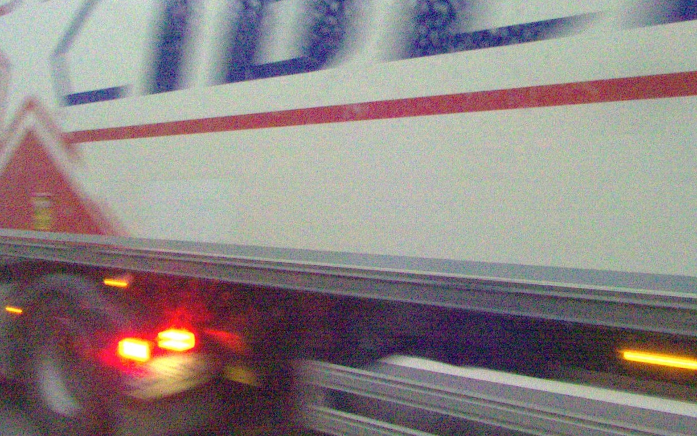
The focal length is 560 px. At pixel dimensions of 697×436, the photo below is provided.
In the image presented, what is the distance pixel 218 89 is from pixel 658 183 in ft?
6.70

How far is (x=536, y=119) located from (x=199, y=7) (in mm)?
1856

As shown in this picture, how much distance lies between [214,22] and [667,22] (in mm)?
2045

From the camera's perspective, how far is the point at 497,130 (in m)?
1.98

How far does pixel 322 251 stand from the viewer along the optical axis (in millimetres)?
2352

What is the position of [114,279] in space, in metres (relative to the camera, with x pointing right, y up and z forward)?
(-1.70, -0.43, 4.31)

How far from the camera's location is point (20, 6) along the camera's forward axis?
3.96 m

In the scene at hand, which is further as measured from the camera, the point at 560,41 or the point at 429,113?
the point at 429,113

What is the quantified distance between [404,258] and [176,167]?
1.46 meters

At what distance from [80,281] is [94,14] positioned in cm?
175

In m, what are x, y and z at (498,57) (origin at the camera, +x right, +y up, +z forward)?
(0.55, 0.56, 1.97)

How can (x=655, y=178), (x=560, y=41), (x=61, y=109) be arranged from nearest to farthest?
1. (x=655, y=178)
2. (x=560, y=41)
3. (x=61, y=109)

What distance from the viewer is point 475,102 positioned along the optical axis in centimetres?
202

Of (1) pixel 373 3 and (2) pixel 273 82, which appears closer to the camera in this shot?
(1) pixel 373 3

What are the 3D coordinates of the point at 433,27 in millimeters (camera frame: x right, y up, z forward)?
(329, 704, 2100)

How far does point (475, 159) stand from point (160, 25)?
195 centimetres

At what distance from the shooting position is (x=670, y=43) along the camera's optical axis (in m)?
1.65

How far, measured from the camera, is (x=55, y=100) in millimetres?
3677

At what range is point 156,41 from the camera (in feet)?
10.2

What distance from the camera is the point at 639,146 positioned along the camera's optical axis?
5.58ft

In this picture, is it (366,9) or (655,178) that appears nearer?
(655,178)

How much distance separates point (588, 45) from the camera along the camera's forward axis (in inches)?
70.0

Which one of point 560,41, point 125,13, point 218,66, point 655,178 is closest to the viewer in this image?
point 655,178
